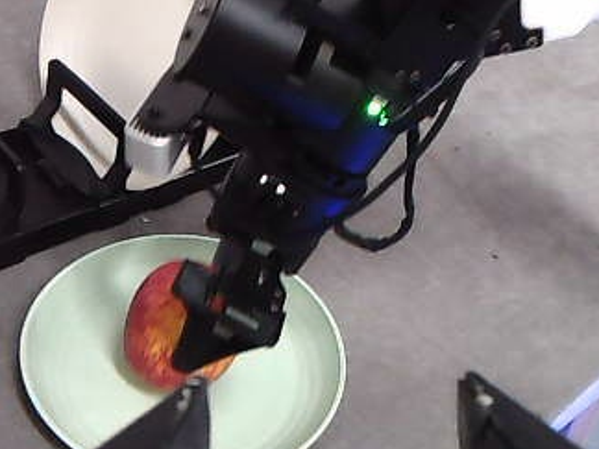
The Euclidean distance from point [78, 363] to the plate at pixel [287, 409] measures 13.3 cm.
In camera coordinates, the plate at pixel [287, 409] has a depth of 53.1 cm.
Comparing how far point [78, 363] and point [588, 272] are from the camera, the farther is point [588, 272].
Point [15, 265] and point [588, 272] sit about 45.8 cm from each other.
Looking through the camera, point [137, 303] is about 50.0 cm away.
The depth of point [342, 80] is 35.5 cm.
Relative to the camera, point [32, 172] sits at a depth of 64.7 cm.
